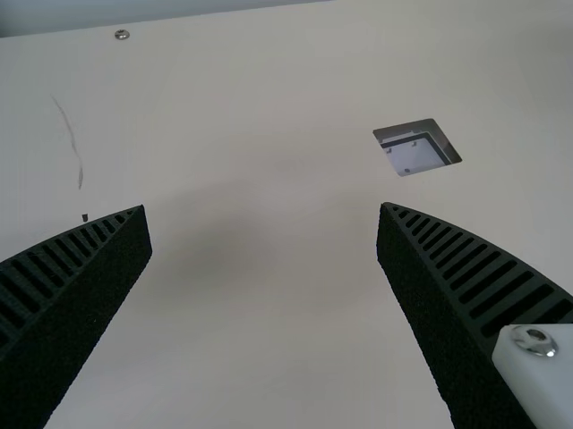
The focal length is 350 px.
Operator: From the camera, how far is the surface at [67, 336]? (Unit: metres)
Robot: 0.084
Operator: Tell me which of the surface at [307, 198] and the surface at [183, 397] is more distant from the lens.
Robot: surface at [307, 198]
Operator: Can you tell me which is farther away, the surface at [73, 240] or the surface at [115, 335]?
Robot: surface at [115, 335]
